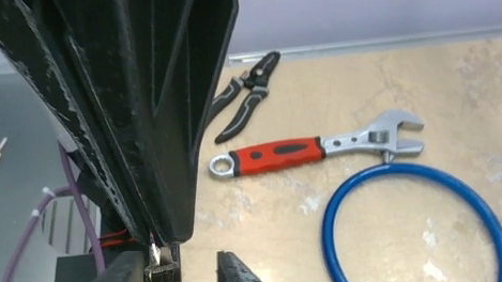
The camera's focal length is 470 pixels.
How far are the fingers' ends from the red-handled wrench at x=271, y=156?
Around 402mm
